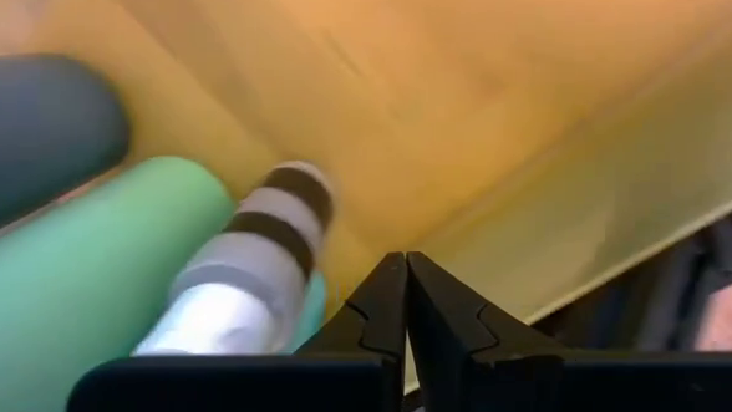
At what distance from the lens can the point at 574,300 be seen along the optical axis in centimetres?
10.8

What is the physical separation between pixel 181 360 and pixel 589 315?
10.0 cm

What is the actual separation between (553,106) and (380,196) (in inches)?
2.93

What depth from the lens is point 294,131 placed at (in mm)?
162

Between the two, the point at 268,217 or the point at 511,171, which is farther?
the point at 511,171

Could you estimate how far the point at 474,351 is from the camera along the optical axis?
0.060m

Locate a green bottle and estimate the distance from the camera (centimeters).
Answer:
(90,263), 11.1 centimeters

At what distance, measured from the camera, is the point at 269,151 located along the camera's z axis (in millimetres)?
167

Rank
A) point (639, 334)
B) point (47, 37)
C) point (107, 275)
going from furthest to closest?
point (47, 37)
point (107, 275)
point (639, 334)

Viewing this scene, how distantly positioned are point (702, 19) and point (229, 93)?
168 millimetres

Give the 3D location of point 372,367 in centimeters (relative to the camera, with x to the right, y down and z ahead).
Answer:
(0.1, 1.4, 3.4)

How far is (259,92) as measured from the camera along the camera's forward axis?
157mm

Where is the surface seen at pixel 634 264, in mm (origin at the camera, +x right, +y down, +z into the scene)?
(68, 15, 101)

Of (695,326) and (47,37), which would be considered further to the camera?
(47,37)

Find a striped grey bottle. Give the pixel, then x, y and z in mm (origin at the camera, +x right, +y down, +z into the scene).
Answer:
(258, 275), at (-28, 18, 106)

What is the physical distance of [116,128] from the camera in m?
0.157

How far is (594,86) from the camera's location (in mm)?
142

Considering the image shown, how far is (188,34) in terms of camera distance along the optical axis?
15.0 centimetres

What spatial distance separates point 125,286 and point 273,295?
0.044m
